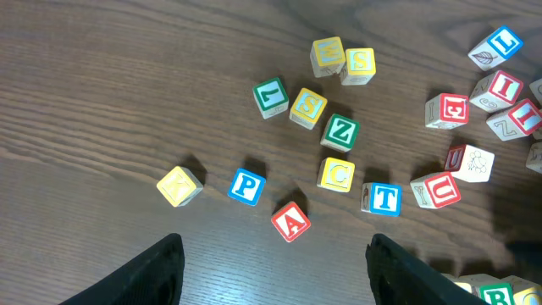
If objects were handed over in order from the top of the image to the bottom, which of the yellow cube near column 335, row 176 or the yellow block near column 328, row 47 would be handed over first? Answer in JSON.
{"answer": "the yellow block"}
Suppose the photo is turned upside down. Does the yellow cube near column 335, row 176 end up nearer the top than the yellow block near column 328, row 47? Answer in JSON.
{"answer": "yes"}
